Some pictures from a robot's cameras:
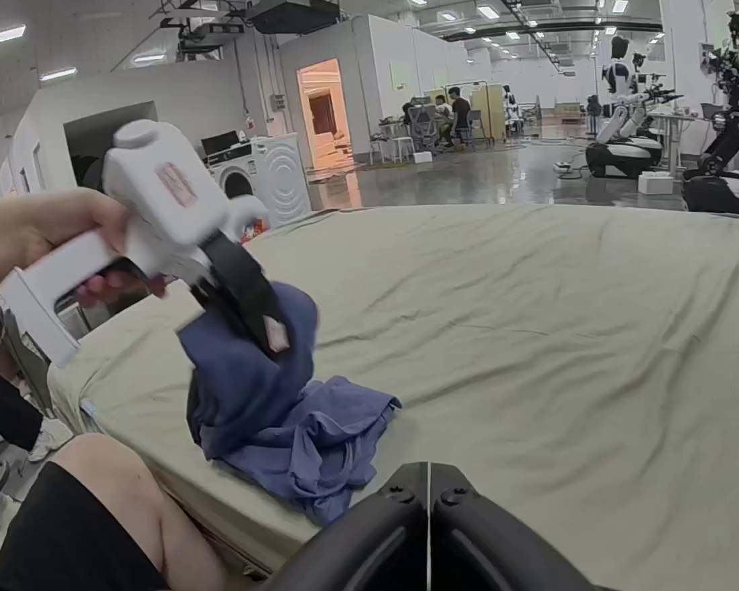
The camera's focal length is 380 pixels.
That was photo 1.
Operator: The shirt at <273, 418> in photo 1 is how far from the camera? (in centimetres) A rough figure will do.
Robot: 39
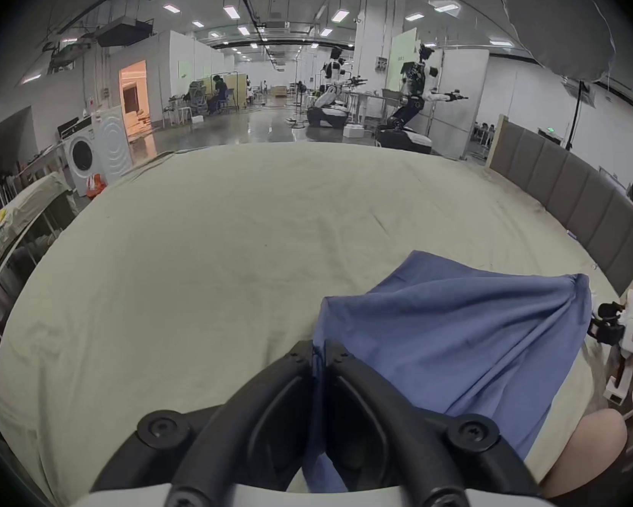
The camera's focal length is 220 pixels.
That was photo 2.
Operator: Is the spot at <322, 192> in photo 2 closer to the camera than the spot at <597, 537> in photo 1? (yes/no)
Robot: no
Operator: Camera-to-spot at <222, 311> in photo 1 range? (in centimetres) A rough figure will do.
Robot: 34
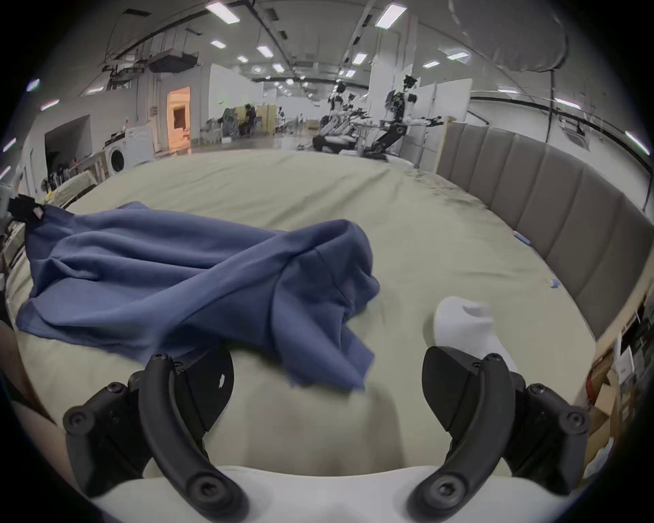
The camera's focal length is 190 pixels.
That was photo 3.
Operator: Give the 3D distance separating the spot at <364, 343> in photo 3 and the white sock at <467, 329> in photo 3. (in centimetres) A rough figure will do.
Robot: 9
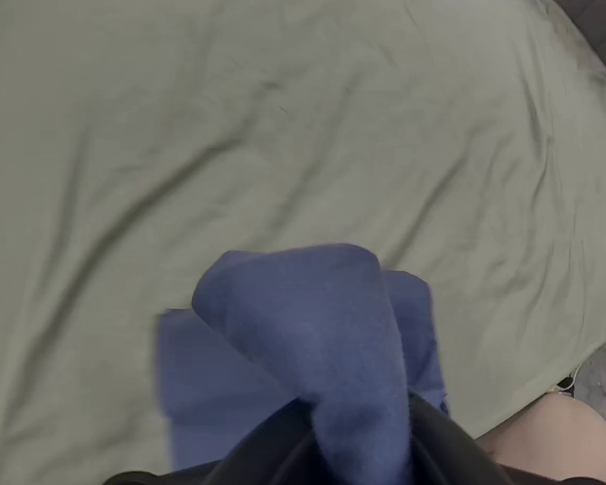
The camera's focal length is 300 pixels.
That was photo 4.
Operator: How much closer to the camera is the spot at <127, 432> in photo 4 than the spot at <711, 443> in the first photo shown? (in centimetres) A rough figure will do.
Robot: 7
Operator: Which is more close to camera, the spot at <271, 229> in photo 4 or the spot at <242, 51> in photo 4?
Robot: spot at <271, 229> in photo 4
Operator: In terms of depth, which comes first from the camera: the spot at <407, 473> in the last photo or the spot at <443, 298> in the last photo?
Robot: spot at <407, 473> in the last photo
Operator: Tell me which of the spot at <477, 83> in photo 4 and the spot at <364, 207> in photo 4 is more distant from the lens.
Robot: spot at <477, 83> in photo 4
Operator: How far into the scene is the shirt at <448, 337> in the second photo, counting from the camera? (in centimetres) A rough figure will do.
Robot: 17
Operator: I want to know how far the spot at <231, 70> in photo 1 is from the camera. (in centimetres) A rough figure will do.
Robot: 729
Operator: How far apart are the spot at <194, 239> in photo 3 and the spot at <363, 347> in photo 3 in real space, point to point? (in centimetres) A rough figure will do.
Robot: 18
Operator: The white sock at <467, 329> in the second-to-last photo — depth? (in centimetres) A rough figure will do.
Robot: 12
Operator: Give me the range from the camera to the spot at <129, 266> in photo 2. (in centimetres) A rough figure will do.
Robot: 28
